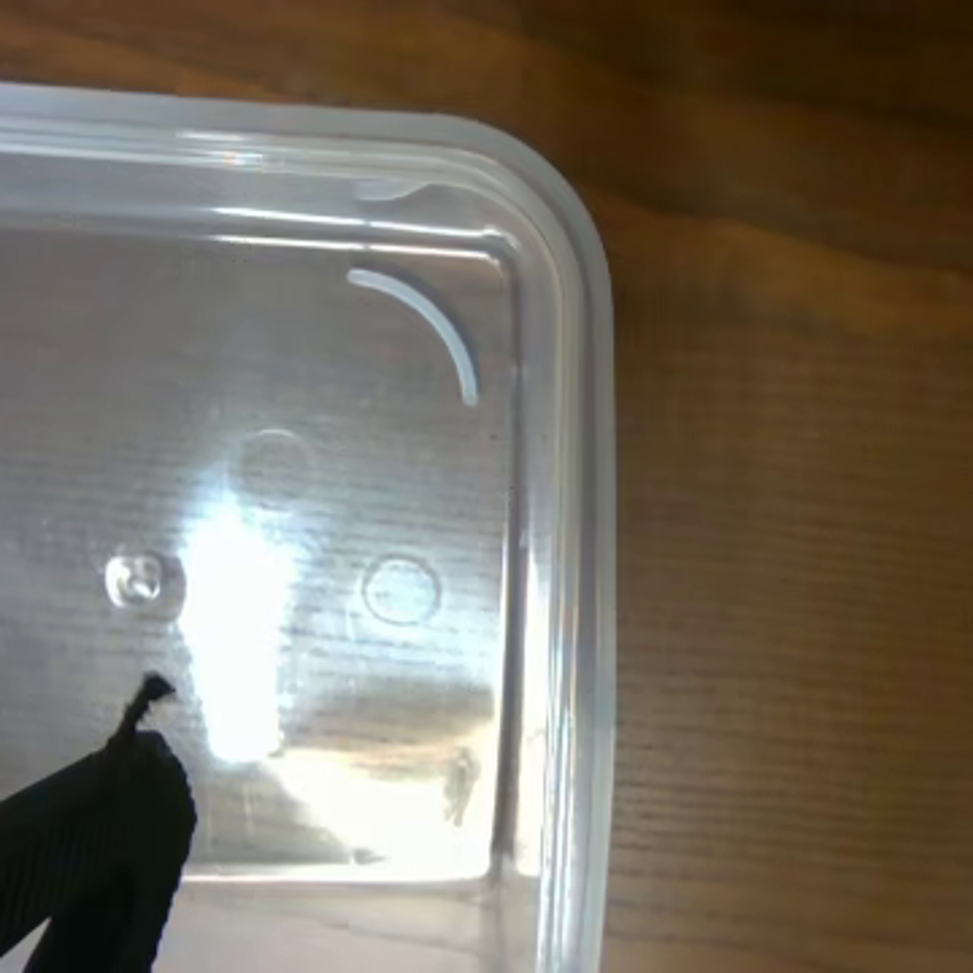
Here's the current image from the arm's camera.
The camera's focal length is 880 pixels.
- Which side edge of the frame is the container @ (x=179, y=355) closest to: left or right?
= left
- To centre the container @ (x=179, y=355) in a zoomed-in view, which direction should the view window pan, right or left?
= left
